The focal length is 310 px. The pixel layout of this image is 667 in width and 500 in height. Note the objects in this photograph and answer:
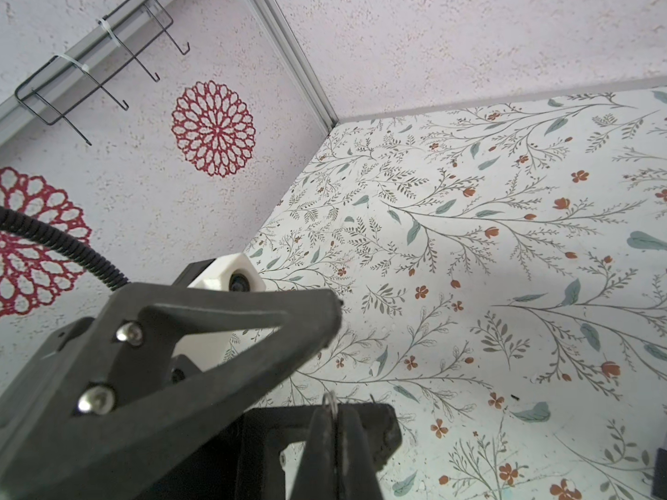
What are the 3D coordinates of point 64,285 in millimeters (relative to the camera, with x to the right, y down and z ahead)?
(-442, 56, 516)

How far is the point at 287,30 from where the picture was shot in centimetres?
66.4

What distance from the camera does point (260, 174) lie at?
0.717 m

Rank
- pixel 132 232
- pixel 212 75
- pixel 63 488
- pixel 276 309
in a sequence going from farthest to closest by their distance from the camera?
pixel 212 75
pixel 132 232
pixel 276 309
pixel 63 488

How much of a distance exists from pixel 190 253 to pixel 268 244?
17.6 cm

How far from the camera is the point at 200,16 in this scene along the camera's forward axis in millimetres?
572

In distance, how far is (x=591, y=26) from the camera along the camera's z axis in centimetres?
39.6

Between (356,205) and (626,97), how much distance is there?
36.6 cm

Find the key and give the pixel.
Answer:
(329,399)

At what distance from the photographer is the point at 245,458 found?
13.7cm

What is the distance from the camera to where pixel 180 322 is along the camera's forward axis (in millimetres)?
107

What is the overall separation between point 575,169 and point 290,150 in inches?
22.60

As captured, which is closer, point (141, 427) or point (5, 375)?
point (141, 427)

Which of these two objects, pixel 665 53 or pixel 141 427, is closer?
pixel 141 427

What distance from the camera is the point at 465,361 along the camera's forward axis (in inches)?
11.77

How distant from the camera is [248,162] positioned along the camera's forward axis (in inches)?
27.27

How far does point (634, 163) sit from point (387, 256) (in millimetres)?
279

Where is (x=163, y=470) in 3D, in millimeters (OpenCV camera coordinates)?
(-40, 49, 73)
